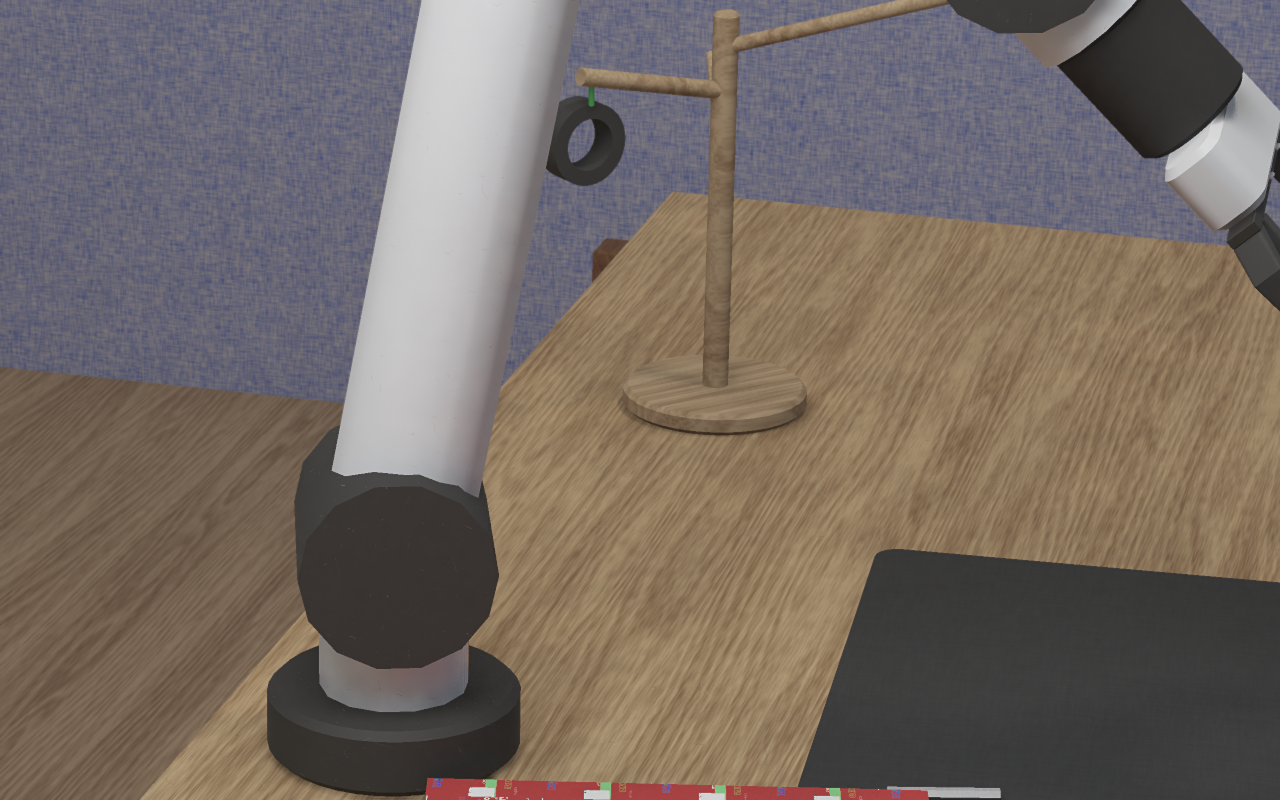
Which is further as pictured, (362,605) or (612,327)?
(612,327)

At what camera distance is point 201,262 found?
204.10 inches

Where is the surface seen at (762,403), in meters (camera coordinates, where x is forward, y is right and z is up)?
(2.479, 0.075, -0.002)

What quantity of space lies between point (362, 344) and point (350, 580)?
0.374ft

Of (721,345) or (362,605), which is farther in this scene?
(721,345)

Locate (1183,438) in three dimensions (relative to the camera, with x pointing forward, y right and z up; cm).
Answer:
(247.8, 33.4, -2.4)

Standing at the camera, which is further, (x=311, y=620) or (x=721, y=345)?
(x=721, y=345)

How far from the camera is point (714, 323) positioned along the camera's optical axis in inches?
98.01

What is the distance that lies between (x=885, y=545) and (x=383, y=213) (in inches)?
19.16

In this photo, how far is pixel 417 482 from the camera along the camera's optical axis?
1.937 meters

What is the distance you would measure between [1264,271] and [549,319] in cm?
319.6

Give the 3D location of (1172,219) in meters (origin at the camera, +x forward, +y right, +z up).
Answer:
(4.864, 0.642, 0.218)

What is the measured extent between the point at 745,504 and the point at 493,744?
15.85 inches

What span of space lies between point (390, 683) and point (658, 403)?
0.528 meters

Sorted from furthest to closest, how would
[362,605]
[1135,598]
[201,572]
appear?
[201,572] → [1135,598] → [362,605]

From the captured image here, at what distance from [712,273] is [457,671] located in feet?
1.767

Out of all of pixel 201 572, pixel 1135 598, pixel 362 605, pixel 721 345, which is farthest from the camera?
pixel 201 572

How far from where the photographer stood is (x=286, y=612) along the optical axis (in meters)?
4.554

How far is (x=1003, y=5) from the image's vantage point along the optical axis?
191.4 cm

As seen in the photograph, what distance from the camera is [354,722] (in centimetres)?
197.7

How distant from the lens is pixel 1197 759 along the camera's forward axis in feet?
6.694

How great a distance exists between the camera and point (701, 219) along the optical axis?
2.877 metres

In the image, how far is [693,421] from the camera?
8.073 ft
